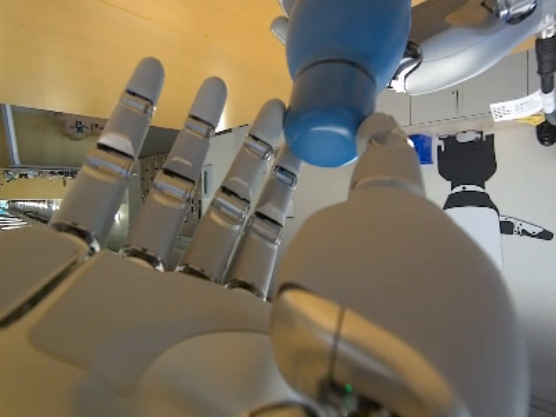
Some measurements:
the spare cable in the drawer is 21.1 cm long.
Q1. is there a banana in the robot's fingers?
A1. no

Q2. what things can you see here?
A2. robot hands, a blue rounded object, cabinets, a black and white robotic part

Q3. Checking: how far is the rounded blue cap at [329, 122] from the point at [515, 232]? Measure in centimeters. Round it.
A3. 490

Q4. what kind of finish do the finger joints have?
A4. shiny, metallic bands

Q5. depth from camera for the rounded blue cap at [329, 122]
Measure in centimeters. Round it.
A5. 15

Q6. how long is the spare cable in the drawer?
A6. the spare cable in the drawer is 21.1 cm long.

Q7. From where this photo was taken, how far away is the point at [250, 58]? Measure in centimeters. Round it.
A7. 107

